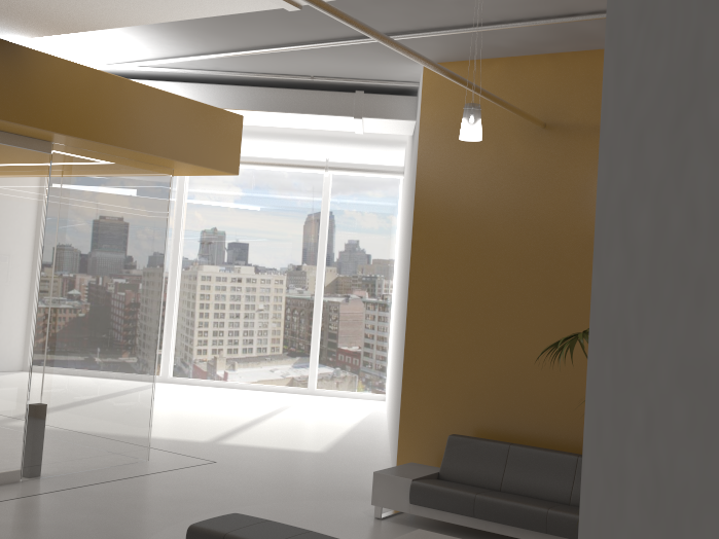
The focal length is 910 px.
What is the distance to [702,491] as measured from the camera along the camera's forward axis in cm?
96

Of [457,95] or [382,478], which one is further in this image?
[457,95]

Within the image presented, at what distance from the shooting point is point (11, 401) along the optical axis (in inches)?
336

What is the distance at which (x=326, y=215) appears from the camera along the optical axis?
57.9 feet

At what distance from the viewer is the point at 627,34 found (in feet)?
4.44

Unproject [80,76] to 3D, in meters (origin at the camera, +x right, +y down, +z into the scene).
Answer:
(-2.62, -1.81, 8.38)

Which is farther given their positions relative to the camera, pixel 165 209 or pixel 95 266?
pixel 165 209

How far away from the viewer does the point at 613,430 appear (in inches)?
51.4

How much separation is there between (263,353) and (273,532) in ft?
38.0

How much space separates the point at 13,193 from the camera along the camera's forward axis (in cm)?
842

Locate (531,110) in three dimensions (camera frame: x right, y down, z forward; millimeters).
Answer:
(1682, -1560, 8969)

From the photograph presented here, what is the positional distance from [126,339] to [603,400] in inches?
350

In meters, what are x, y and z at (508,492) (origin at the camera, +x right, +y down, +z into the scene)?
(1.33, 1.99, 8.34)

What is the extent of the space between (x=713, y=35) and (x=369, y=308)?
54.7 ft

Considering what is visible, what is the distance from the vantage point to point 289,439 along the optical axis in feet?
40.5

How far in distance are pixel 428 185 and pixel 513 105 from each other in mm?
1587

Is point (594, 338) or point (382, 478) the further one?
point (382, 478)

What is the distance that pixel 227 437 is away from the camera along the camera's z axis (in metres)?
12.1

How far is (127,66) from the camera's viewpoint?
10.4 meters

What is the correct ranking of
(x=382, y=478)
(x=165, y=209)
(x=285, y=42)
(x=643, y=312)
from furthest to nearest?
1. (x=165, y=209)
2. (x=285, y=42)
3. (x=382, y=478)
4. (x=643, y=312)

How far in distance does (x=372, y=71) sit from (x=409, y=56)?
3650mm

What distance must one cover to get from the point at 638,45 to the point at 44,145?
820 cm

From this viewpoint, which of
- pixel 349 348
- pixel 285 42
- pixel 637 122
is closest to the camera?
pixel 637 122
